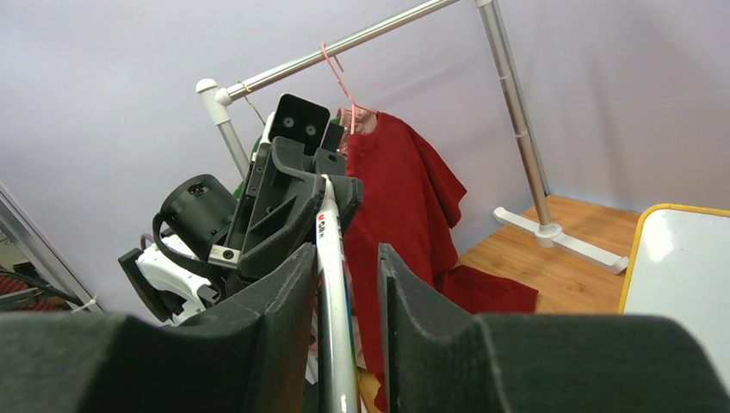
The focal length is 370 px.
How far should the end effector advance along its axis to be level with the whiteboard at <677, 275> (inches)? 4.0 inches
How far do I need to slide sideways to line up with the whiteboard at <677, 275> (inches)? 12.7 inches to the right
